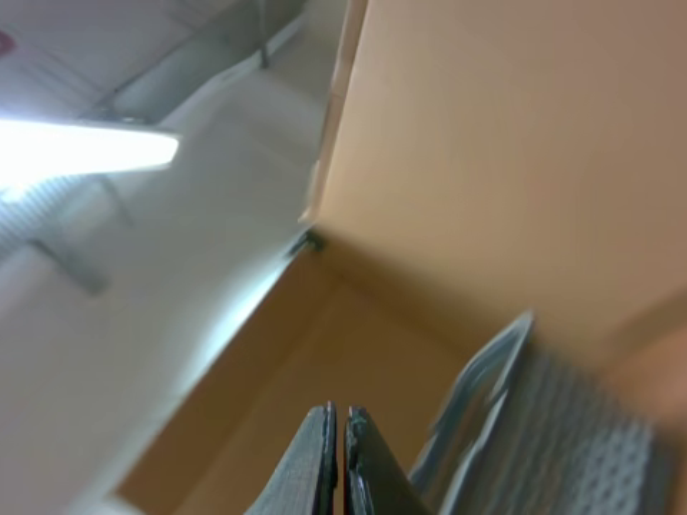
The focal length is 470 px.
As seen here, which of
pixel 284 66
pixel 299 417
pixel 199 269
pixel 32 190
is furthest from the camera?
pixel 284 66

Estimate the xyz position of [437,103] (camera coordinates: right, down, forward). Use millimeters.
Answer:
(163, -268, 809)

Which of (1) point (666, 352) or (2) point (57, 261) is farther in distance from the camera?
(2) point (57, 261)

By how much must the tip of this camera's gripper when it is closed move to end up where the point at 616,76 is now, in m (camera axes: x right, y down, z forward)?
(0.367, -0.277, 0.525)

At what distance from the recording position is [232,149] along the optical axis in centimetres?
321.1

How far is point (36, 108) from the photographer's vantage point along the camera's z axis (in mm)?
1884

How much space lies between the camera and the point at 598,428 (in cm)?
67.1

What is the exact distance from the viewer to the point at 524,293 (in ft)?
3.398

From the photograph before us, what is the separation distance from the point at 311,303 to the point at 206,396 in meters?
0.332

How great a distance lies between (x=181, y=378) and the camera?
2.539 m

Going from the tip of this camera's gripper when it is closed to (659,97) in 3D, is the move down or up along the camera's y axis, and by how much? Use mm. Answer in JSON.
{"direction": "up", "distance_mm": 245}

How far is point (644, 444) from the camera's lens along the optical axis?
68.0cm

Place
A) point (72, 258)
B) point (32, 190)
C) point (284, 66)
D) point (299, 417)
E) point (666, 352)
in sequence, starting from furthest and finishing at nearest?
point (284, 66) → point (72, 258) → point (32, 190) → point (299, 417) → point (666, 352)

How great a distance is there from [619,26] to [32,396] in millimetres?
2822

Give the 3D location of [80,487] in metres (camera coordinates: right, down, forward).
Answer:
(-1.283, 1.122, 2.236)

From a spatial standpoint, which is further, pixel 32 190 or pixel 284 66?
pixel 284 66

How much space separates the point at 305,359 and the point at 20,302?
86.54 inches

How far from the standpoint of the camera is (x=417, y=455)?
1.038 meters

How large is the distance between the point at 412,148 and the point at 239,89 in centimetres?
261.2

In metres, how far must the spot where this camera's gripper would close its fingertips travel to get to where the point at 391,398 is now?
1.049

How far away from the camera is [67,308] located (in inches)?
100.97

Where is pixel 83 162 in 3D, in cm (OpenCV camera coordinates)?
(-104.6, -38.3, 184.5)

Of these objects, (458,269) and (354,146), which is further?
(458,269)

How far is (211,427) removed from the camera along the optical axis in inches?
40.17

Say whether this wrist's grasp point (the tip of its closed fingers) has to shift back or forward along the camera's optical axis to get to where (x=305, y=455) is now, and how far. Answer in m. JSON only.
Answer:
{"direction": "back", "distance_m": 0.025}

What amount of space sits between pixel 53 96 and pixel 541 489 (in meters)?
2.211

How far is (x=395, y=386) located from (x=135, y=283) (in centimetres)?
208.7
